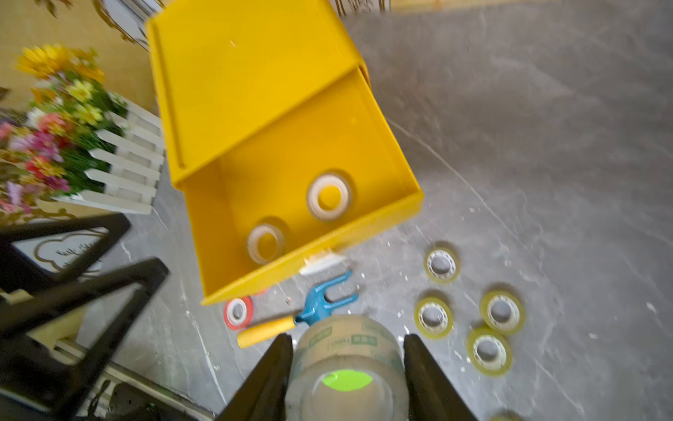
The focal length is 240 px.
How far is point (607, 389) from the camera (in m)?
0.264
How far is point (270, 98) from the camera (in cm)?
19.1
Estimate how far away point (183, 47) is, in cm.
23.1
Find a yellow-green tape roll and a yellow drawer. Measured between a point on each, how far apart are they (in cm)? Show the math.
Yellow-green tape roll: at (494, 366), depth ~ 28.7 cm
Yellow drawer: at (295, 85), depth ~ 18.6 cm
Offset in the image plane ~ 34.6 cm
Depth offset = 28.7 - 18.6 = 10.1 cm
Straight-line distance = sqrt(offset in the image plane**2 + depth offset**2) = sqrt(34.6**2 + 10.1**2) = 36.0 cm
